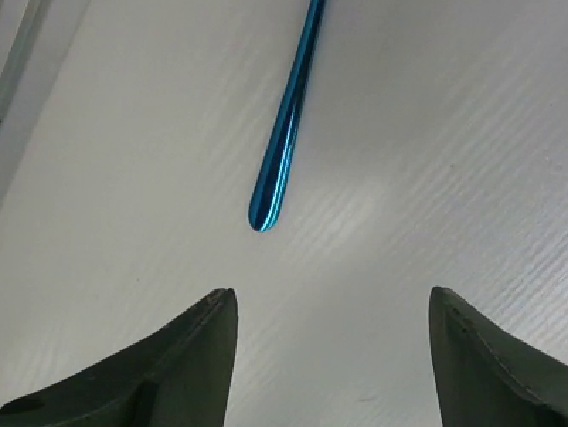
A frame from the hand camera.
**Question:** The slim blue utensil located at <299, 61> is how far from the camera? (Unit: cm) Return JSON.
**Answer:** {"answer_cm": 18.8}

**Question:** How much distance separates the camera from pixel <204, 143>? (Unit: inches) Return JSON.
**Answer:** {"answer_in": 8.3}

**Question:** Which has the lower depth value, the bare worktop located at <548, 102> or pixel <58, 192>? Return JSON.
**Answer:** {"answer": "bare worktop located at <548, 102>"}

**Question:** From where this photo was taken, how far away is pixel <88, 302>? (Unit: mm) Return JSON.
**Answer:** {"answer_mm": 254}

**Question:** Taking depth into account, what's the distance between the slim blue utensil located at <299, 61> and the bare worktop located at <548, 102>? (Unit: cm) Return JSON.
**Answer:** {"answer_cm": 8.2}

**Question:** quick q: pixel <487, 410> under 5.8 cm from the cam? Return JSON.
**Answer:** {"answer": false}

